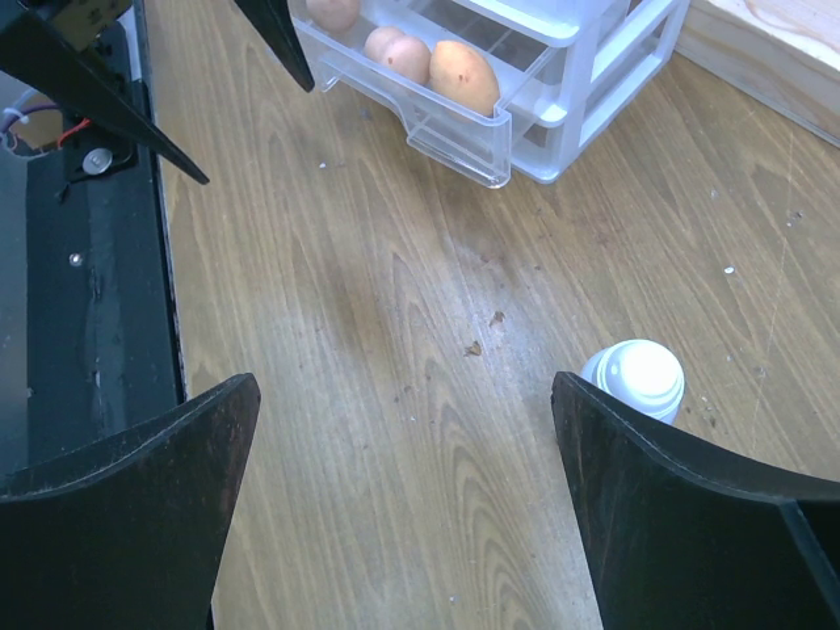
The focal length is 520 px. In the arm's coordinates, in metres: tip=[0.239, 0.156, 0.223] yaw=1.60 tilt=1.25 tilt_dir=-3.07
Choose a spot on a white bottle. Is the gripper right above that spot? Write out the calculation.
White bottle: at (637, 370)
Going straight down, the gripper lands at: (457, 463)
Error right in the image ~ 0.082 m
Error up in the image ~ 0.017 m
Image right, in the arm's axes = (cos(yaw), sin(yaw)) = (cos(1.60), sin(1.60)) = (-0.029, 1.000)
Image up, in the arm's axes = (-sin(yaw), cos(yaw)) = (-1.000, -0.029)
Move = error right * image right + error up * image up = 0.082 * (-0.029, 1.000) + 0.017 * (-1.000, -0.029) = (-0.019, 0.082) m
Goal = tip + move = (0.239, 0.156) + (-0.019, 0.082) = (0.220, 0.238) m
Distance to move = sqrt((-0.019)**2 + 0.082**2) = 0.084 m
Lined up (within 0.02 m)? 0.084 >= 0.02, so no
